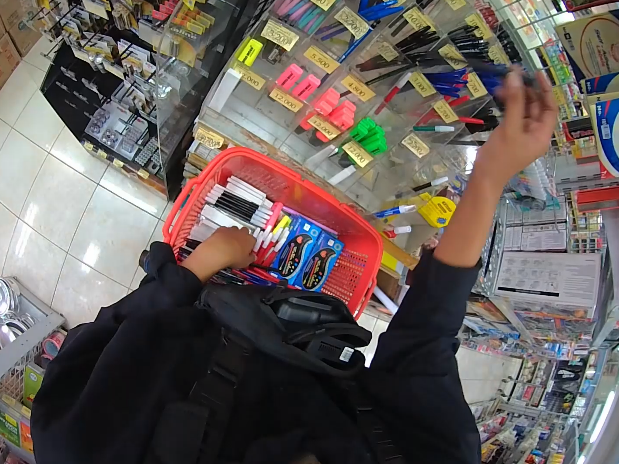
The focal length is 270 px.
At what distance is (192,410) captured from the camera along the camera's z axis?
157mm

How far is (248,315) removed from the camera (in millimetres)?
289

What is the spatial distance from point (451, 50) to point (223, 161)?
1.399 ft

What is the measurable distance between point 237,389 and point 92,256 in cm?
124.3

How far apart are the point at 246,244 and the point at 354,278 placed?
28.1 centimetres

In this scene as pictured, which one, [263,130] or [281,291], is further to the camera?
[263,130]

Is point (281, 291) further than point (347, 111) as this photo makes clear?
No

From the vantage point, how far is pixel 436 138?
48.6 cm

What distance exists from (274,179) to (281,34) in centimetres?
32.9

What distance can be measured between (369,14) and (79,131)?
3.827 ft

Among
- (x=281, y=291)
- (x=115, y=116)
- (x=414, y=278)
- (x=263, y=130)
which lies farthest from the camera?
(x=115, y=116)

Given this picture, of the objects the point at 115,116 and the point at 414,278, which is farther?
the point at 115,116

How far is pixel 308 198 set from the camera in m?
0.62

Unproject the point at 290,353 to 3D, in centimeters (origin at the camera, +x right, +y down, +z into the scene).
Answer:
(-2.2, 14.6, 29.9)

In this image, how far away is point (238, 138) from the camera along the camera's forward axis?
17.42 inches

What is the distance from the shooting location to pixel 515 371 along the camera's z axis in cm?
373.7

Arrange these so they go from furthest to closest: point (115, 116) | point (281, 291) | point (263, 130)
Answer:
point (115, 116), point (263, 130), point (281, 291)

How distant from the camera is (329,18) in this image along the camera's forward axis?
0.30m

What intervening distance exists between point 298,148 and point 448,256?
0.35 m

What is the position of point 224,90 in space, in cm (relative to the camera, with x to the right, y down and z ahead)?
(-13.4, -22.7, 37.2)

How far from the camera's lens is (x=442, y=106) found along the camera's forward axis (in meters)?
0.38

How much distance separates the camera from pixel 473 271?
0.31m

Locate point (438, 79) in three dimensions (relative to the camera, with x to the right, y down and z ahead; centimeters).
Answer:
(22.1, -25.1, 36.1)
